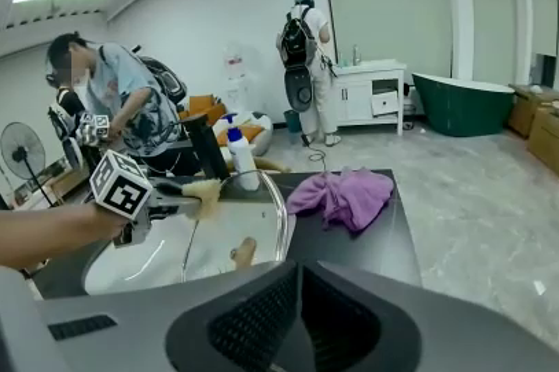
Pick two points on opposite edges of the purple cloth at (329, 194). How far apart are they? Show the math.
Real size ~ 17.2 cm
Edges: (294, 188), (386, 206)
Size in pixels = sqrt((386 - 294)**2 + (206 - 188)**2) = 94 px
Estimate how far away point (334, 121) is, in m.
2.21
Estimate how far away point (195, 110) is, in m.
3.11
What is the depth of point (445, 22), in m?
2.07
